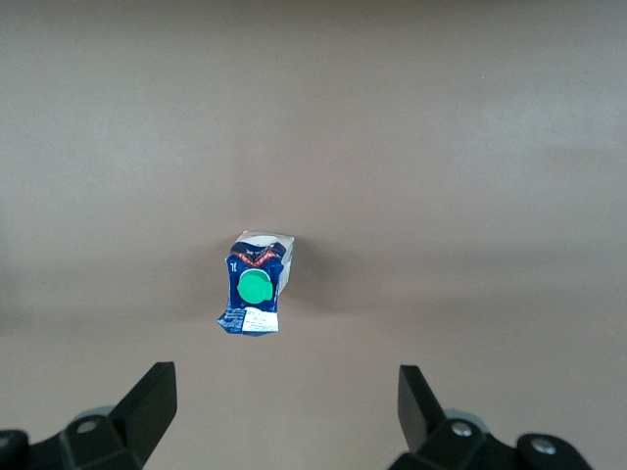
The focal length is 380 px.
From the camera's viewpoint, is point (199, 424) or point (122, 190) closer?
point (122, 190)

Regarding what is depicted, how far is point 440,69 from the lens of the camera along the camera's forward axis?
522mm

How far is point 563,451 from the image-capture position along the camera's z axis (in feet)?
0.308

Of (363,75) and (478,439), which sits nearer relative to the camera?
(478,439)

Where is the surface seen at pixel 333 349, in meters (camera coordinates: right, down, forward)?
(0.027, 0.174, 0.584)

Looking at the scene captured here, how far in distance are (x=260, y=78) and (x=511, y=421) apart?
652mm

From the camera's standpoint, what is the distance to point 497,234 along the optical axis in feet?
1.826

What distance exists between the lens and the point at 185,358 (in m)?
0.587

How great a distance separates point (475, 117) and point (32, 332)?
737mm

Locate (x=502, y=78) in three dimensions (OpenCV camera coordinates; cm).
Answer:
(25.9, -22.0, 52.4)

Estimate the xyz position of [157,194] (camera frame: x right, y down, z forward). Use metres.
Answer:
(-0.231, -0.061, 0.549)

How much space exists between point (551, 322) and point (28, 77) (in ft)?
2.762

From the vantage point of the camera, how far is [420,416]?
11.6 centimetres

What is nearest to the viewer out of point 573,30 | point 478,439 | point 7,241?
point 478,439

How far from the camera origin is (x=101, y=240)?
559mm

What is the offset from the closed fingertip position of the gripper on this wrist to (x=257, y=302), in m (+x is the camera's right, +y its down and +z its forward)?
(-0.047, 0.005, 0.210)

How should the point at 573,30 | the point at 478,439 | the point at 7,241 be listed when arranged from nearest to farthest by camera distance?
the point at 478,439 → the point at 573,30 → the point at 7,241

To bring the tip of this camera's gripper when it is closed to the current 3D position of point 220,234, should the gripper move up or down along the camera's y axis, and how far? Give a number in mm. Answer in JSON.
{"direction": "up", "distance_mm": 63}

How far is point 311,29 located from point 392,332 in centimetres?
45.2

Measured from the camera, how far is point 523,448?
96mm

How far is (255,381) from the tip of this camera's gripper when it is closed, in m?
0.468

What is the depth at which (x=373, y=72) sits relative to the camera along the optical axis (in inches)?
20.60

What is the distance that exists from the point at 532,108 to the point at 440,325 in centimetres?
34.1

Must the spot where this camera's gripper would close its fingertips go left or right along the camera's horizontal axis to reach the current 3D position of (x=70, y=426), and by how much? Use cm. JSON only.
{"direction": "left", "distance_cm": 6.7}

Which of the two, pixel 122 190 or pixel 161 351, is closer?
pixel 122 190

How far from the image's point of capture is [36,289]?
57.1 centimetres

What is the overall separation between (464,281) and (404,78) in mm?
307
